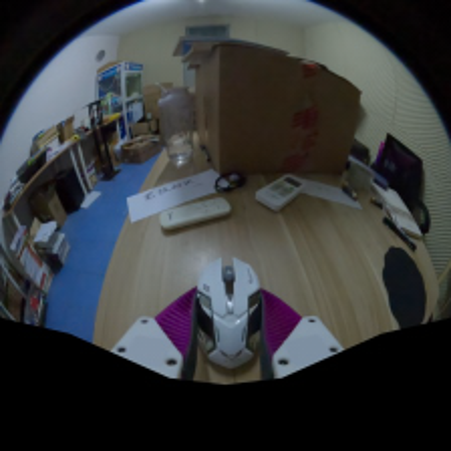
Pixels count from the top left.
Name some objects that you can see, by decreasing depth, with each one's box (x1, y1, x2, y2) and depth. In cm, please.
1. cardboard box: [131, 121, 151, 137]; 232.2 cm
2. cardboard box: [143, 83, 173, 119]; 220.3 cm
3. cardboard box: [121, 135, 161, 163]; 206.6 cm
4. white paper sheet: [302, 179, 362, 209]; 38.0 cm
5. clear plastic bottle: [159, 87, 193, 167]; 33.2 cm
6. white paper sheet: [127, 169, 219, 223]; 32.8 cm
7. white calculator: [256, 175, 304, 211]; 32.2 cm
8. cardboard box: [183, 42, 360, 173]; 29.6 cm
9. white power strip: [159, 197, 232, 230]; 28.8 cm

